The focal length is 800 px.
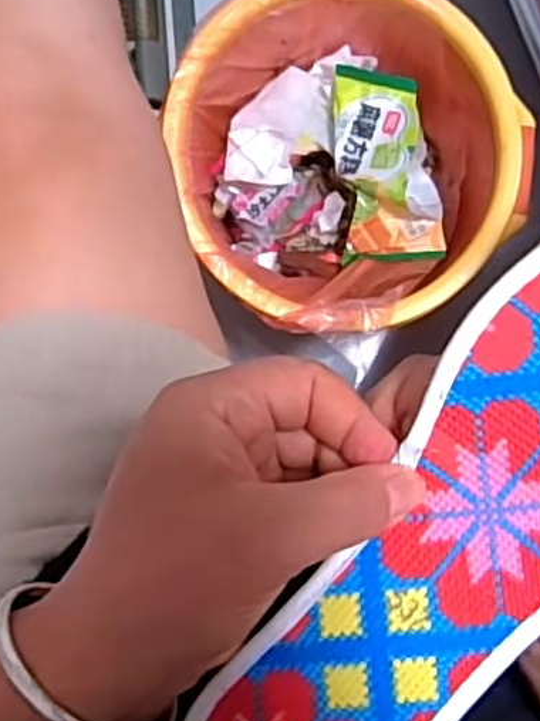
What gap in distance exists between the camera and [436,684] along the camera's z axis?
23.6 centimetres

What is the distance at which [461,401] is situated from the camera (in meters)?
0.24

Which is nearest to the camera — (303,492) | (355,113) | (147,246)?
(303,492)

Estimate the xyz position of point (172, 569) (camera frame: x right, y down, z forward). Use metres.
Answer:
(-0.025, 0.057, 0.215)

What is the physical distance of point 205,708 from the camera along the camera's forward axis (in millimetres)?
250

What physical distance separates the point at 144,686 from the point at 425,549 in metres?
0.09

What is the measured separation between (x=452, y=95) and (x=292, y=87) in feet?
0.42

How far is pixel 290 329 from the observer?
1.888 feet

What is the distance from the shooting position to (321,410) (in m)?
0.26

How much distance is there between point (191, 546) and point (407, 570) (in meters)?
0.07

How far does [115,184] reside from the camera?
503 mm

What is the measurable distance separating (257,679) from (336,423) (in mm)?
84

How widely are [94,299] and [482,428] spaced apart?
304 millimetres

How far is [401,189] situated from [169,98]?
18.2cm

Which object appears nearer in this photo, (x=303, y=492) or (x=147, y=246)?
(x=303, y=492)

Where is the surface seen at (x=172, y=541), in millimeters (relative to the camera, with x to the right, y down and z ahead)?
(-26, 50, 218)

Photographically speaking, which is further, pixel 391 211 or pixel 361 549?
pixel 391 211

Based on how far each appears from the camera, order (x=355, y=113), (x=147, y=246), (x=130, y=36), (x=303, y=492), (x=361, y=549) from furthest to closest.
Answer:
1. (x=355, y=113)
2. (x=130, y=36)
3. (x=147, y=246)
4. (x=361, y=549)
5. (x=303, y=492)

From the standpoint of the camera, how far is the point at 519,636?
235 millimetres

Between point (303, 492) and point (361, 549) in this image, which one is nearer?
point (303, 492)

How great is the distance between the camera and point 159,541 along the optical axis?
21.8 centimetres

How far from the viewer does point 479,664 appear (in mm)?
235

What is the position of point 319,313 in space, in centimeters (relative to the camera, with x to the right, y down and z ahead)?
(3.6, -3.1, 56.8)
